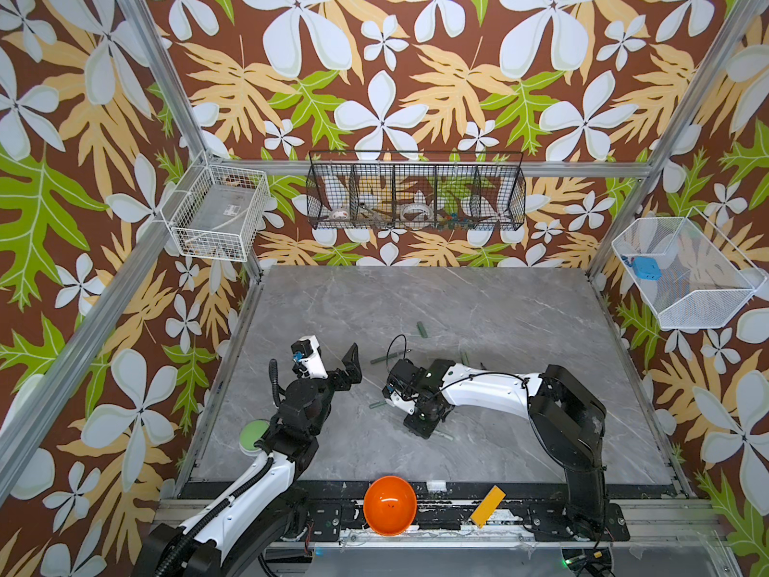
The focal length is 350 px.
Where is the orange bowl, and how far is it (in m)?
(390, 503), 0.772 m
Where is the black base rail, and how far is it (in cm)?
(334, 511), 76.5 cm
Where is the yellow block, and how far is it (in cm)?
(493, 501), 77.4 cm
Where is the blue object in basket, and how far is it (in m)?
(645, 266), 0.872 m
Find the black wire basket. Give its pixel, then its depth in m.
(353, 191), 0.985 m
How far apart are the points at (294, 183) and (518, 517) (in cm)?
101.5
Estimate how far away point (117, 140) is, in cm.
65.9
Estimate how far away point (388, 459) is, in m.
0.844
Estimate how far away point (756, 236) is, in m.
0.672
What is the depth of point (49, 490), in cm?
53.2
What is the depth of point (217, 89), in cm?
82.2
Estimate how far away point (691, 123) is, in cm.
84.5
